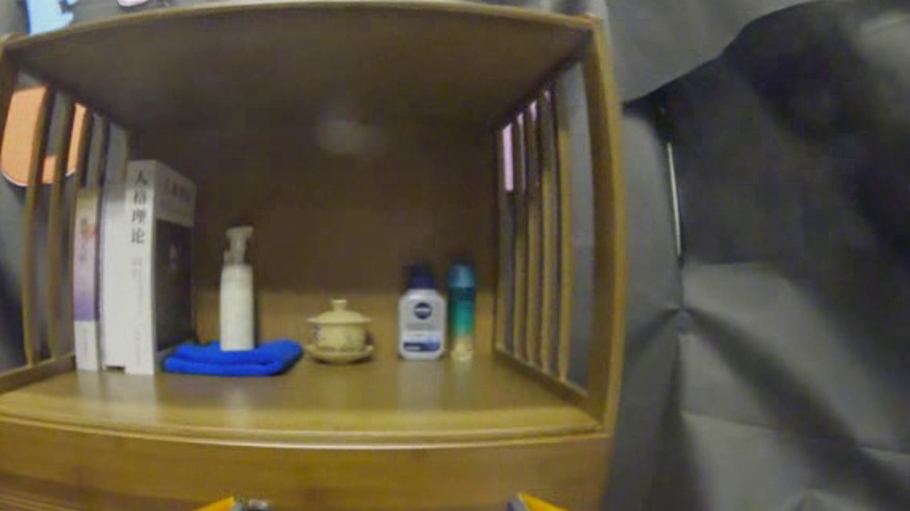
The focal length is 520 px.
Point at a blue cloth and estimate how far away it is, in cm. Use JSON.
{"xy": [199, 359], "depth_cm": 55.5}
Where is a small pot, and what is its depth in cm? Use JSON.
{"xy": [340, 324], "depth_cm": 63.2}
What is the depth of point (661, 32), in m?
0.827
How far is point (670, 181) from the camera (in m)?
0.961
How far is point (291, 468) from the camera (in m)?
0.353
